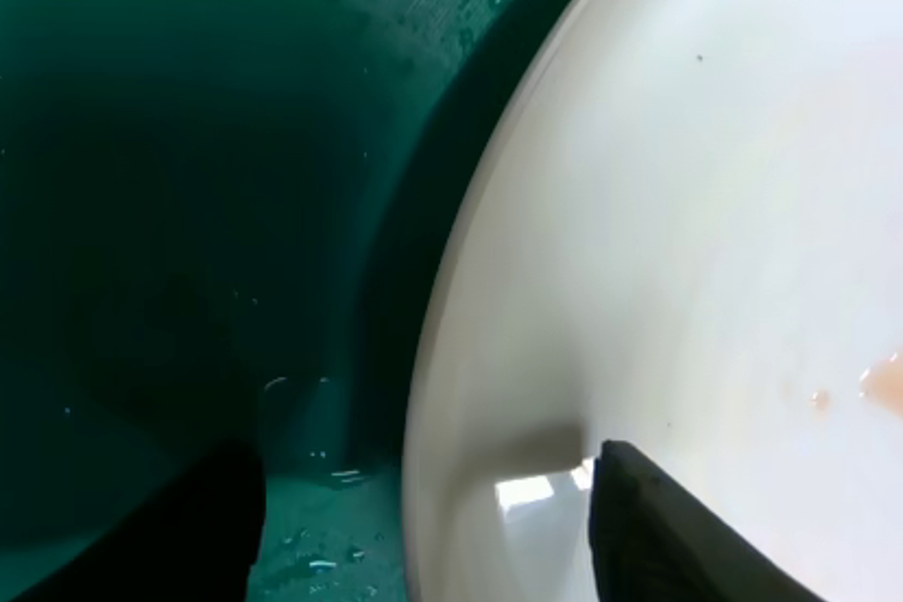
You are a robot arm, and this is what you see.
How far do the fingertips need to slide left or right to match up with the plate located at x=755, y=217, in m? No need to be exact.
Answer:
Right: 0.05 metres.
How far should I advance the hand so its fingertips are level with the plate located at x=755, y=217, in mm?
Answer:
Around 19 millimetres.
